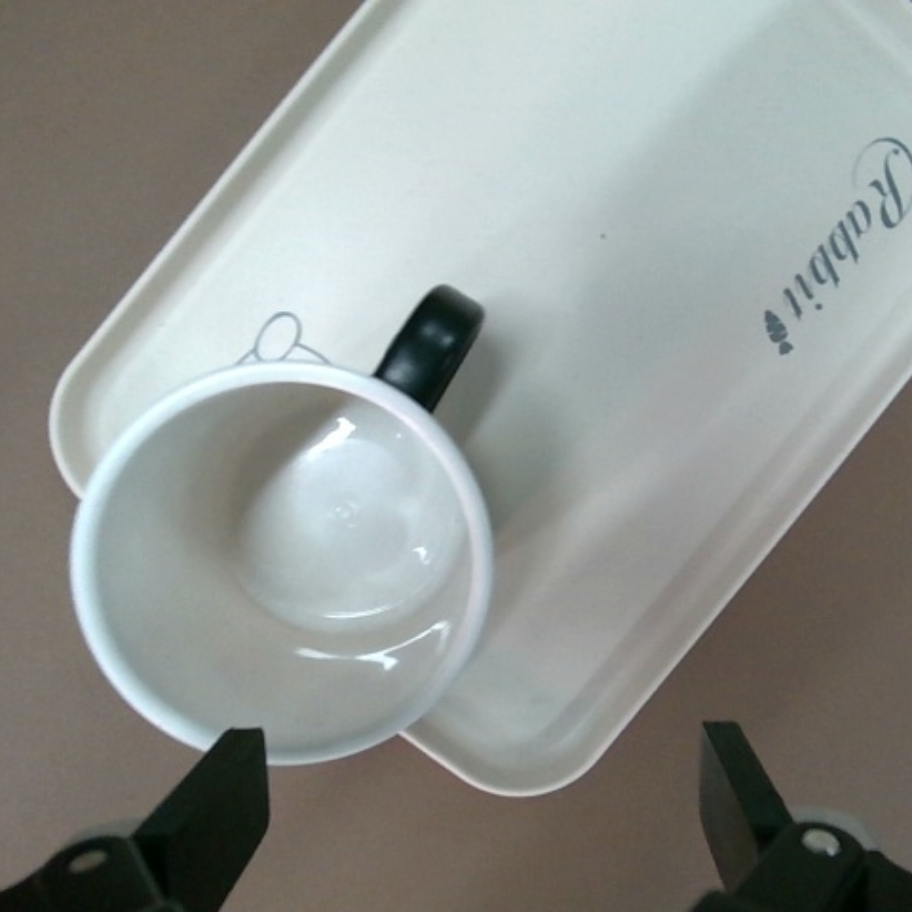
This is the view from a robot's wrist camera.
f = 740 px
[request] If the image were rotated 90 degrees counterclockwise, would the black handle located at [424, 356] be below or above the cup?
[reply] Above.
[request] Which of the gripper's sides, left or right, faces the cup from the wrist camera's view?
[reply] Left.
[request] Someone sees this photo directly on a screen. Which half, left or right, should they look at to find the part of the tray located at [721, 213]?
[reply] Right.
